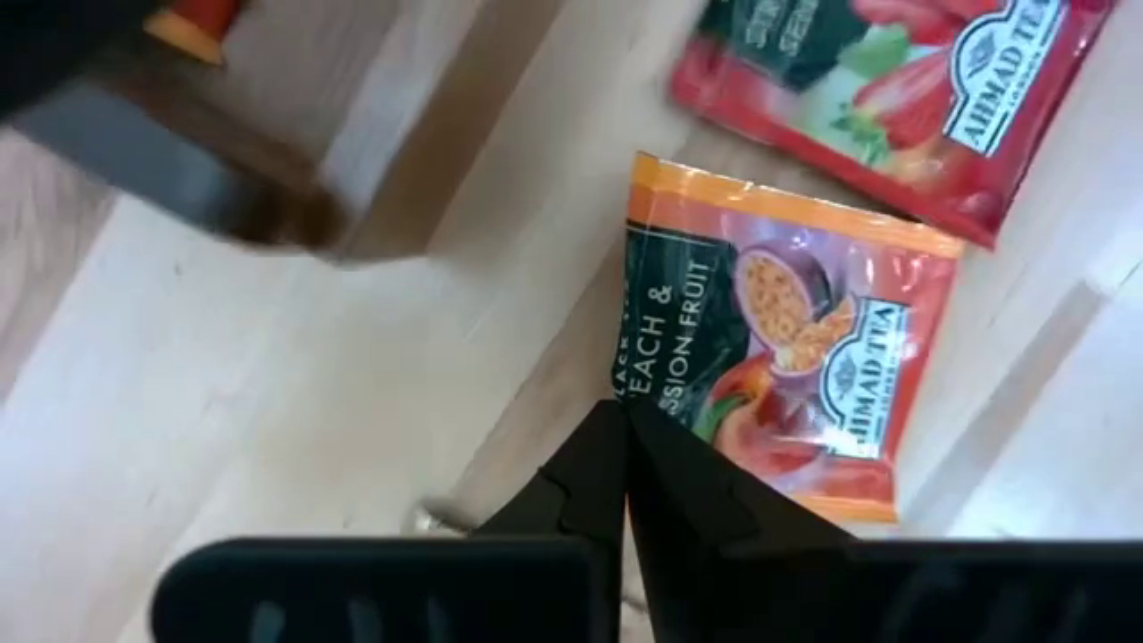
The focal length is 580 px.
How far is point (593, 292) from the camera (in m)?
0.121
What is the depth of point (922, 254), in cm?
11.7
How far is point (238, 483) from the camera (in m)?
0.124
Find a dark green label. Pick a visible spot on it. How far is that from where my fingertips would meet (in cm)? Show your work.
Where the fingertips would meet: at (628, 428), depth ≈ 11.0 cm
Dark green label: at (684, 333), depth ≈ 10.9 cm
Forward = object depth - fingertip depth = 10.9 - 11.0 = -0.1 cm
Right of the fingertips ≈ 1.0 cm
Down from the fingertips ≈ -1.8 cm
Distance = √(forward² + right² + down²) = √((-0.1)² + 1.0² + (-1.8)²) = 2.1 cm
